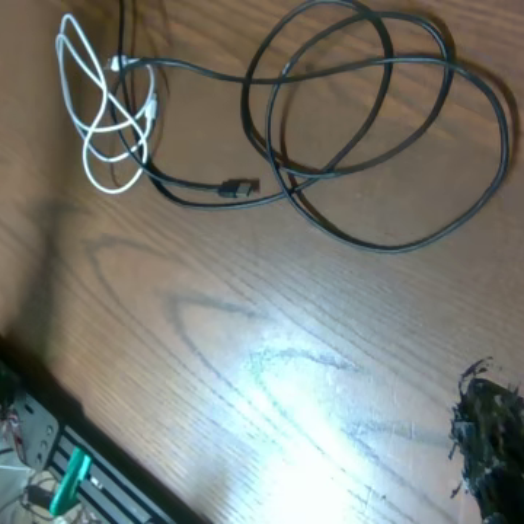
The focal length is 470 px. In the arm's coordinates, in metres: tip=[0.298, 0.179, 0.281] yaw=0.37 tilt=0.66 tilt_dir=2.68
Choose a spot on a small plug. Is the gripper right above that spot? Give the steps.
Small plug: at (236, 188)
Spot straight below the gripper: (390, 321)
Gap right in the image: about -0.124 m
Gap up in the image: about 0.110 m
Image right, in the arm's axes = (cos(yaw), sin(yaw)) = (cos(0.37), sin(0.37)) = (0.932, 0.362)
Image up, in the arm's axes = (-sin(yaw), cos(yaw)) = (-0.362, 0.932)
Move = gap right * image right + gap up * image up = -0.124 * (0.932, 0.362) + 0.110 * (-0.362, 0.932) = (-0.155, 0.058) m
Target = tip + move = (0.298, 0.179) + (-0.155, 0.058) = (0.143, 0.237) m
Distance to move = sqrt((-0.155)^2 + 0.058^2) = 0.165 m
Lined up (within 0.02 m)? 0.165 >= 0.02, so no
